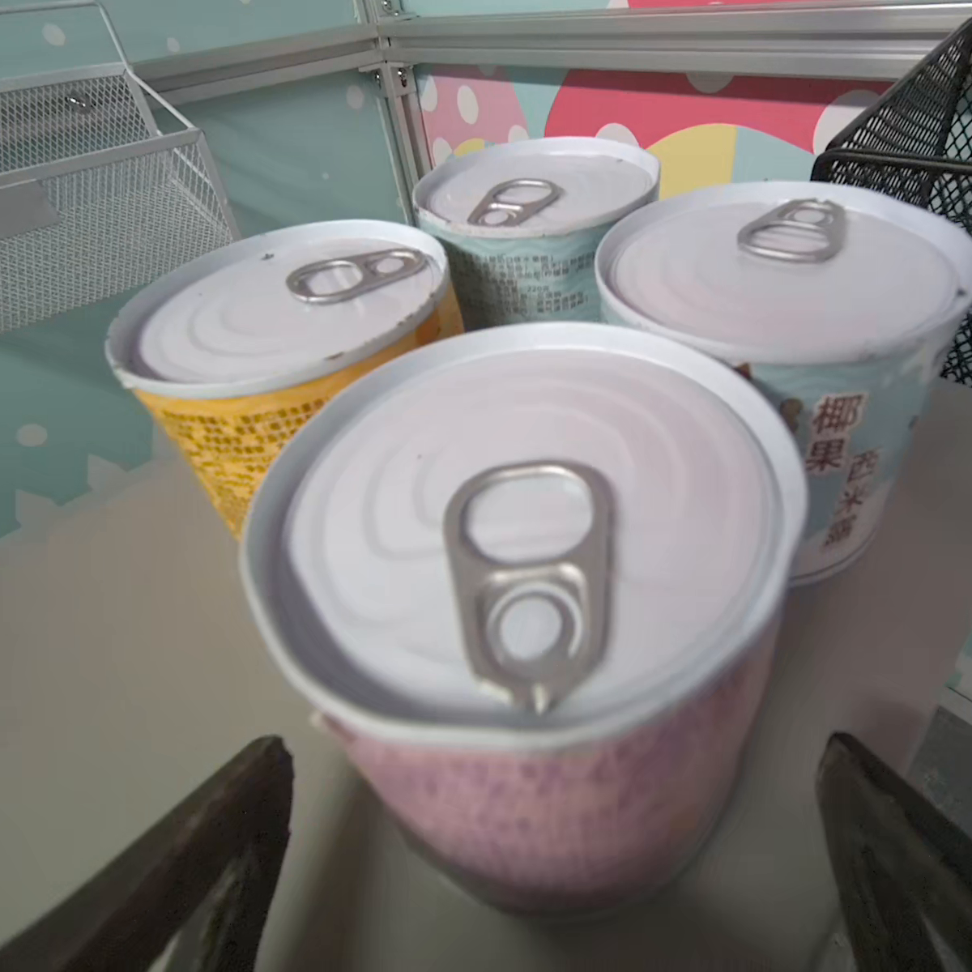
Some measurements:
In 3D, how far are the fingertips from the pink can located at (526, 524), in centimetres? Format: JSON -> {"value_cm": 4.9}
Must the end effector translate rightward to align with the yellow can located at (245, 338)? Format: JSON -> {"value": false}
